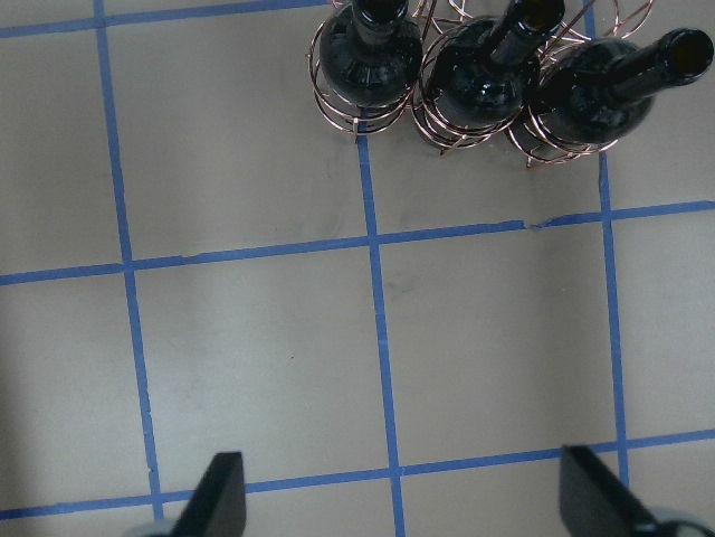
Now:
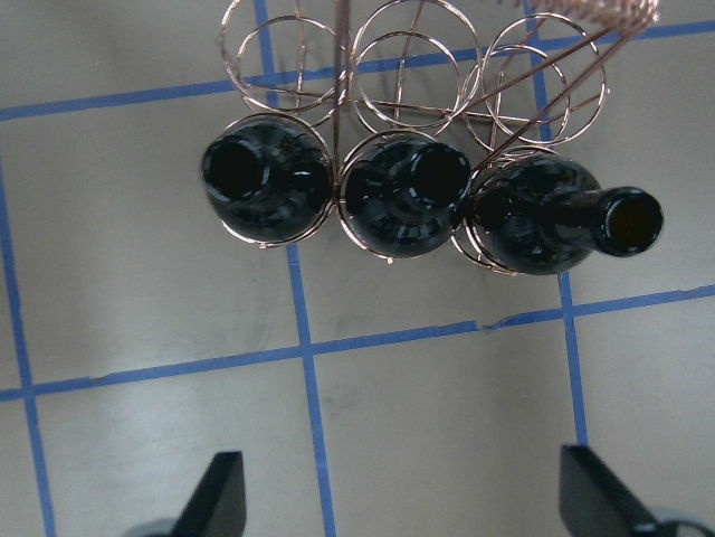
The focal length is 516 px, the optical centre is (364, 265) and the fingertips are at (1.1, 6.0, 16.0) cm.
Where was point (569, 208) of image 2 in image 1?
[628, 64]
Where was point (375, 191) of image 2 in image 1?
[465, 59]
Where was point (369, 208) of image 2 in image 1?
[456, 77]
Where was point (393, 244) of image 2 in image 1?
[474, 108]
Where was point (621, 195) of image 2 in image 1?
[680, 31]
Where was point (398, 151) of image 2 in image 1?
[481, 26]
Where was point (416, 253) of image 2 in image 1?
[487, 124]
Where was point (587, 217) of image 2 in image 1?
[649, 59]
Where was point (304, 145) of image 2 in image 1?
[408, 20]
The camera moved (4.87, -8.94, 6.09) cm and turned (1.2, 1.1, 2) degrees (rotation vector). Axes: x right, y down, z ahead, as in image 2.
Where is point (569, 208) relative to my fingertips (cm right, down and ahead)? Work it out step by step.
Match in image 1: (628, 64)
Lens distortion: small
With the camera's turn undone = (628, 64) rotated by (-1.2, -1.1, -2) degrees = (607, 69)
Disparity in y = 69 - 208 = -139 px
Pixels from centre = 69 - 265 = -196 px
Depth = (focal length * move down - pixels from centre * move ahead) / disparity = (516 * (-8.94) - (-196) * 6.09) / (-139) = (-4613.04 - (-1193.64)) / (-139) = -3419.4 / (-139) = 24.6 cm
Right of the camera = (x - centre x) * depth / focal length = (569 - 364) * 24.6 / 516 = 9.8 cm
Down from the camera = (y - centre y) * depth / focal length = (208 - 265) * 24.6 / 516 = -2.7 cm
Offset = (right, down, depth) - fingertips = (9.8, -2.7, 24.6) - (1.1, 6.0, 16.0) = (8.7, -8.7, 8.6) cm
If I closed now, would that point be between the fingertips? no
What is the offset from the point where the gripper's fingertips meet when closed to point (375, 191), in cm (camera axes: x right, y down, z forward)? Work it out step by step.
Match in image 1: (465, 59)
Lens distortion: small
With the camera's turn undone = (465, 59) rotated by (-1.2, -1.1, -2) degrees = (447, 69)
Disparity in y = 69 - 191 = -122 px
Pixels from centre = 69 - 265 = -196 px
Depth = (focal length * move down - pixels from centre * move ahead) / disparity = (516 * (-8.94) - (-196) * 6.09) / (-122) = (-4613.04 - (-1193.64)) / (-122) = -3419.4 / (-122) = 28.0 cm
Right of the camera = (x - centre x) * depth / focal length = (375 - 364) * 28.0 / 516 = 0.6 cm
Down from the camera = (y - centre y) * depth / focal length = (191 - 265) * 28.0 / 516 = -4.0 cm
Offset = (right, down, depth) - fingertips = (0.6, -4.0, 28.0) - (1.1, 6.0, 16.0) = (-0.5, -10.0, 12.0) cm
If I closed now, would that point be between the fingertips? no
